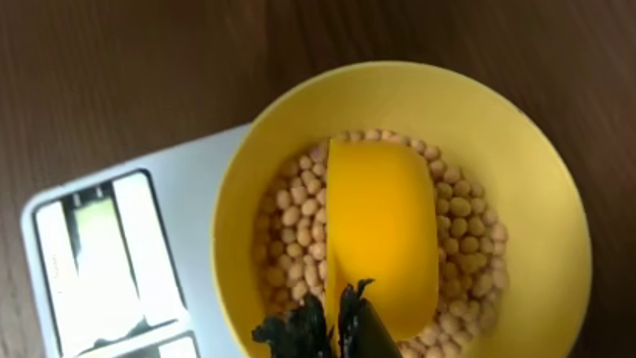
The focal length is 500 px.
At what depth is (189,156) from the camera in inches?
8.78

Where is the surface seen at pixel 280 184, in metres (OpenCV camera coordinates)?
(-0.014, 0.002, 0.191)

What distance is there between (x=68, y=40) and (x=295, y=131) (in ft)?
0.505

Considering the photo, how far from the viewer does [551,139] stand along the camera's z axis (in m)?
0.259

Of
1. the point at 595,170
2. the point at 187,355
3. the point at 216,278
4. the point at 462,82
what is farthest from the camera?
the point at 595,170

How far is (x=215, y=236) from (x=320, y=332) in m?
0.076

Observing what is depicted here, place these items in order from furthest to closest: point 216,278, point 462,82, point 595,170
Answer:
point 595,170, point 462,82, point 216,278

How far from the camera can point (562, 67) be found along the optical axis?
27.0 centimetres

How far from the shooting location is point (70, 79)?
0.253 meters

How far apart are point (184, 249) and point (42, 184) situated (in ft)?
0.278

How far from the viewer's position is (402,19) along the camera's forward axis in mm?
273

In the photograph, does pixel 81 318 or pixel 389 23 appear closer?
pixel 81 318

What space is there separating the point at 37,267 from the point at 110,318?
0.040m

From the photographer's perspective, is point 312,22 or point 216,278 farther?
point 312,22

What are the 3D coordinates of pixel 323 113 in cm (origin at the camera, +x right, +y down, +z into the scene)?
(0.2, -2.4, 18.4)

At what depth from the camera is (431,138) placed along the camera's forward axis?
195mm

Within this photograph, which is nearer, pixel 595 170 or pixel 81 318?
pixel 81 318

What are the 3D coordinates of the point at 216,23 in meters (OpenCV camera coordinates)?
(-0.054, -0.083, 0.266)

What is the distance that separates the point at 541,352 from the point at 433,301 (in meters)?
0.044

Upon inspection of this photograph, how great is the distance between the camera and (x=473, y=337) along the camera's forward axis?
18.4 cm

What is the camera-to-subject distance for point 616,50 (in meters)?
0.275

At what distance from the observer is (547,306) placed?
162 millimetres

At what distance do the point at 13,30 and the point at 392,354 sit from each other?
0.895 ft
